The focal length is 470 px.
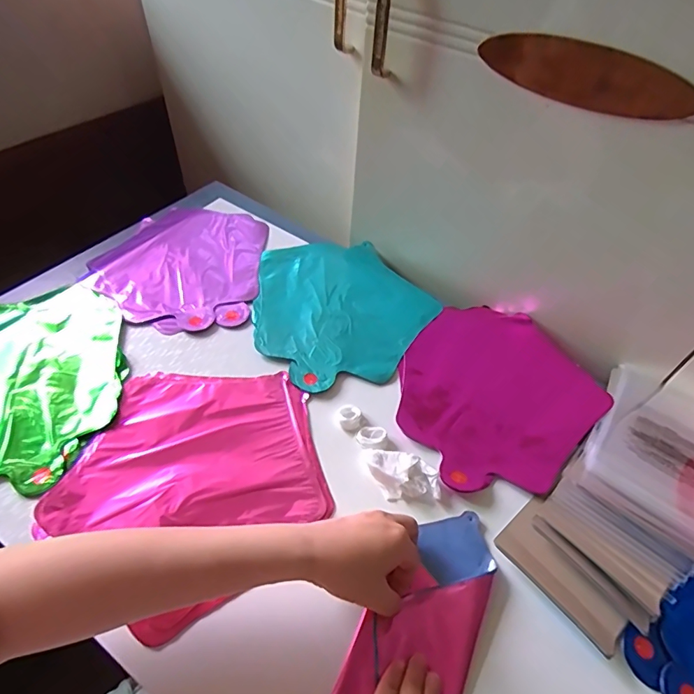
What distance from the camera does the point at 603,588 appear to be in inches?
15.59

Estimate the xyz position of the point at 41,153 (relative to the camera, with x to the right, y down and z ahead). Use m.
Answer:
(-0.600, -0.380, 0.927)

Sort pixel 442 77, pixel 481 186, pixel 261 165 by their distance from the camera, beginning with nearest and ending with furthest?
pixel 442 77 < pixel 481 186 < pixel 261 165

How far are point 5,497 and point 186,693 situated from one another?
0.24 meters

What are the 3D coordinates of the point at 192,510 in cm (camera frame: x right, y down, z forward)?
(-14.0, 14.8, 42.3)

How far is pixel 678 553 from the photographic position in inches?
16.03

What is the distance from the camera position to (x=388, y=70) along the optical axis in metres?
0.52

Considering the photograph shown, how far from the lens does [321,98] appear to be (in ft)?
3.73

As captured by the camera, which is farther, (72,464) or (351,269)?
(351,269)

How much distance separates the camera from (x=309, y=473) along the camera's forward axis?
0.45 meters

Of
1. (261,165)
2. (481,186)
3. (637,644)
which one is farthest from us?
(261,165)

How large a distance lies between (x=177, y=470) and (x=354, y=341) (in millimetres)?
245

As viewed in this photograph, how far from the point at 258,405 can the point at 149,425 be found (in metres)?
0.11

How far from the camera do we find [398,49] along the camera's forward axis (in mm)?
505

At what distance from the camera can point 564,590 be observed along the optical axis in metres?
0.39

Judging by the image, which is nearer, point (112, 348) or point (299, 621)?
point (299, 621)

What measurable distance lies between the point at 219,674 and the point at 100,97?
130.7cm

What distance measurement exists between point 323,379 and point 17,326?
36.5cm

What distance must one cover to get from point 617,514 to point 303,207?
1146mm

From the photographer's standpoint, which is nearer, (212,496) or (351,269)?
(212,496)

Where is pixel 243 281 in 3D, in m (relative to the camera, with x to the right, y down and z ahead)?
(-0.137, -0.087, 0.621)

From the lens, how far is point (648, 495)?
0.44 metres

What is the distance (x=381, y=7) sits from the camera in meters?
0.47
